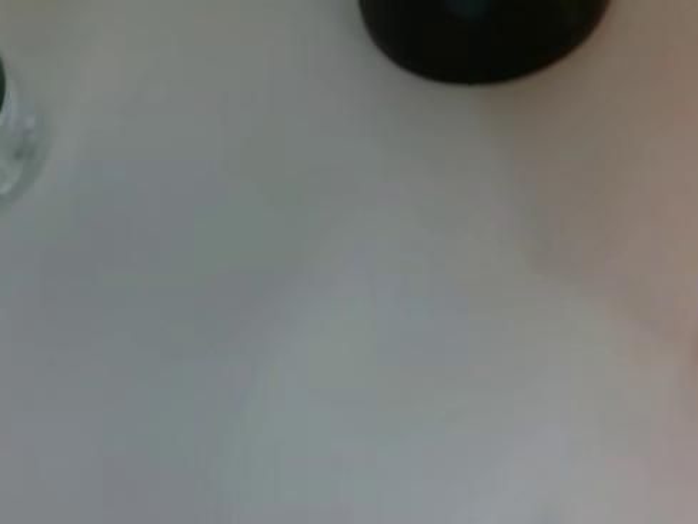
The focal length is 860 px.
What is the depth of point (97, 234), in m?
0.28
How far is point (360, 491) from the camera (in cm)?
23.3
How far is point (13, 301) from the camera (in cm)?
27.7
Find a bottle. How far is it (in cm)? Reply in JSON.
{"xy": [454, 42], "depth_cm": 25.2}
